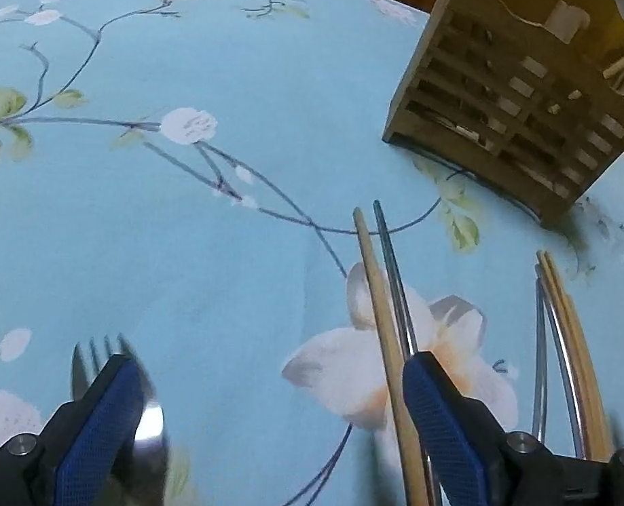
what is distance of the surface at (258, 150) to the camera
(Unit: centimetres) 24.1 centimetres
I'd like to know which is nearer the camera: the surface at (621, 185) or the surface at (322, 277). the surface at (322, 277)
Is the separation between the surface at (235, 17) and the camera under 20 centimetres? no
